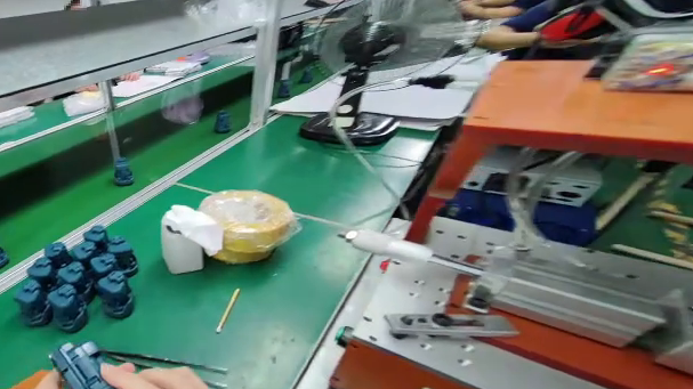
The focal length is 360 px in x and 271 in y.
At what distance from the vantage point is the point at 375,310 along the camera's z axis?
1.556ft

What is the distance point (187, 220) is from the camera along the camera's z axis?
0.495 m

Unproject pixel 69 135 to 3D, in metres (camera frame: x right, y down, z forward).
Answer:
(-0.856, -0.277, 1.063)

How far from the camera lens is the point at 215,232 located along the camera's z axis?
513 mm

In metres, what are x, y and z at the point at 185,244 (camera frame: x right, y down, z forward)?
(-0.202, 0.109, 0.544)

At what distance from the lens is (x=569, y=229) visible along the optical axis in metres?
1.820

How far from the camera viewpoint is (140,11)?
790mm

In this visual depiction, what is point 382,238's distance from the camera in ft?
1.658

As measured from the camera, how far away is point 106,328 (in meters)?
0.440

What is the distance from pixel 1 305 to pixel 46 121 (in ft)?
3.881

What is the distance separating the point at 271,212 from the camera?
23.87 inches

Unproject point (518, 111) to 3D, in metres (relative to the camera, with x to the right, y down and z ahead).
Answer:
(0.103, -0.078, 0.366)

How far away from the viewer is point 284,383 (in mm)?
478
